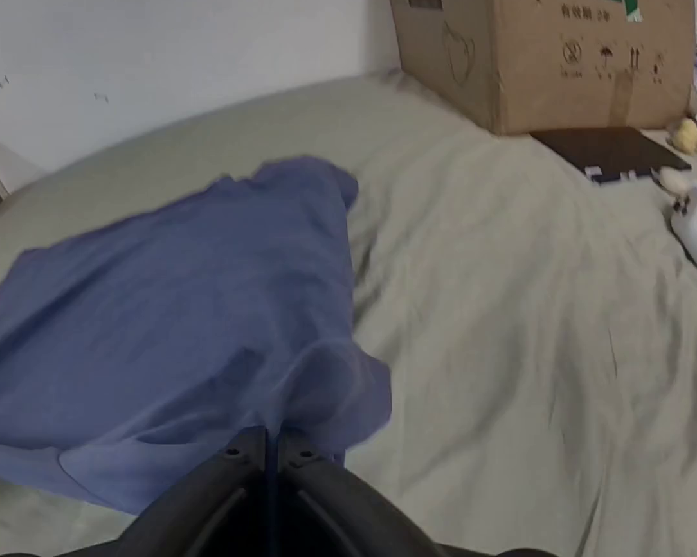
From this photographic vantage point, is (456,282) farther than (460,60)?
No

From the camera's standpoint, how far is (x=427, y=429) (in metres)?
0.232

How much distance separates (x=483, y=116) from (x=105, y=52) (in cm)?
104.6

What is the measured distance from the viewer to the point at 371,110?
0.706 metres

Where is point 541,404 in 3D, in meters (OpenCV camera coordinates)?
(0.141, 0.086, 0.232)

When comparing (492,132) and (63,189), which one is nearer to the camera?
(492,132)

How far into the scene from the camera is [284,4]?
830 mm

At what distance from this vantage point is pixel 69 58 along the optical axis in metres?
0.759

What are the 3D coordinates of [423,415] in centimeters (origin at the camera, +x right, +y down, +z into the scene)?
(5.4, 9.3, 23.9)

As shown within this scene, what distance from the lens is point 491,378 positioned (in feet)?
0.829

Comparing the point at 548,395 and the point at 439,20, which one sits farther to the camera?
the point at 439,20

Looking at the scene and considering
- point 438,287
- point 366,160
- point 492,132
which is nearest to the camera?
point 438,287

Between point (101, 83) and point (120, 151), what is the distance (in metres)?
0.262

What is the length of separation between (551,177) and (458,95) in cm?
31.5

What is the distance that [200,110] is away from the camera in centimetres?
98.4

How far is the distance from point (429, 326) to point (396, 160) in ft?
0.986

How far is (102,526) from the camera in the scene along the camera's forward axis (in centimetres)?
18.1

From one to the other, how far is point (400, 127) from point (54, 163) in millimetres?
1184

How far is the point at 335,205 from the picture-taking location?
0.389 m

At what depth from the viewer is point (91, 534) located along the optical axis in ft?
0.574

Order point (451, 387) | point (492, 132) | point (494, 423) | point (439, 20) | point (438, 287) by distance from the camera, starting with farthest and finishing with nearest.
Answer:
point (439, 20)
point (492, 132)
point (438, 287)
point (451, 387)
point (494, 423)

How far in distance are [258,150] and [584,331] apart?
1.899 ft

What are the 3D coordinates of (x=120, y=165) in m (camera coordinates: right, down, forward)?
(-0.554, -0.289, 0.756)
